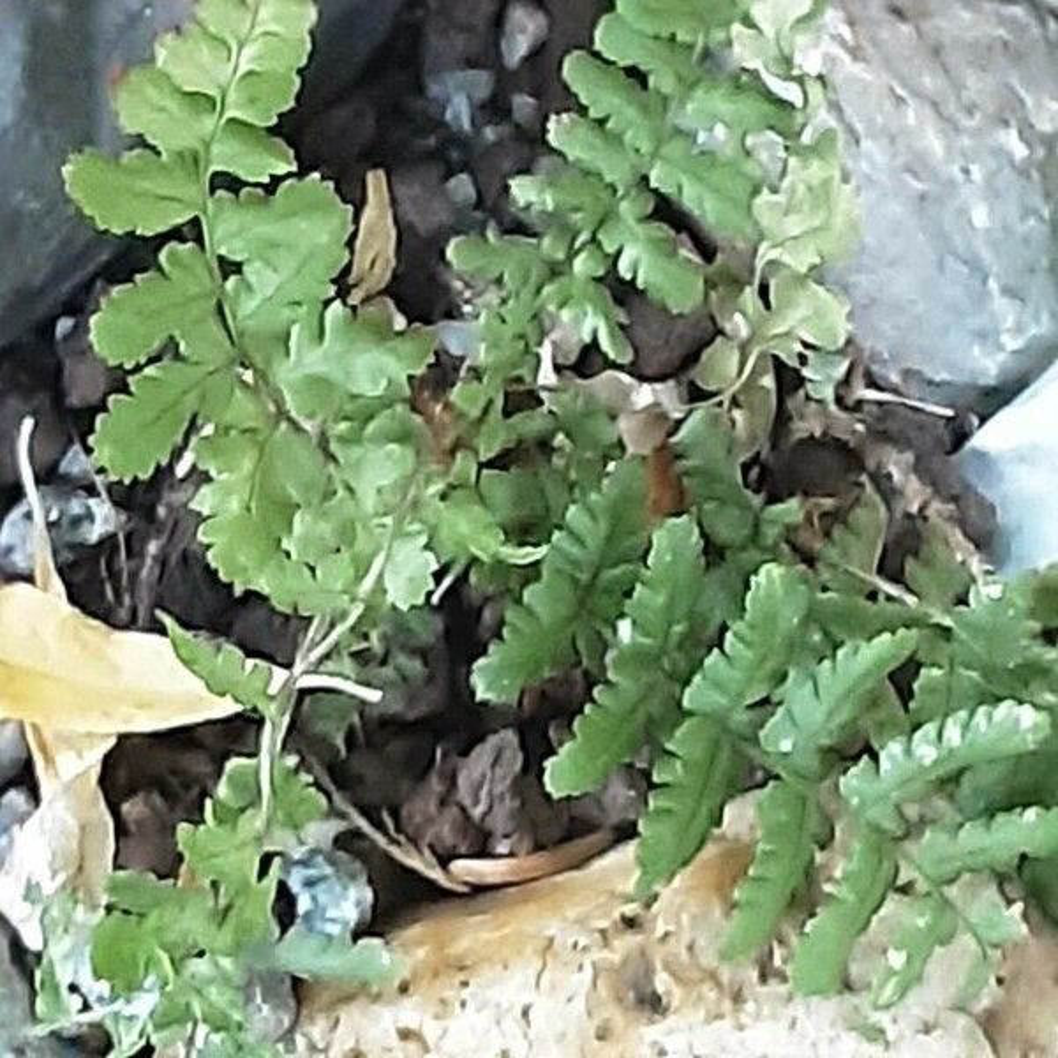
true length of the fern leaflet at (640, 665) - 2.9 cm
longest side of the curled dry leaf at (374, 242) - 1.5 cm
the curled dry leaf at (374, 242) width across - 0.4 cm
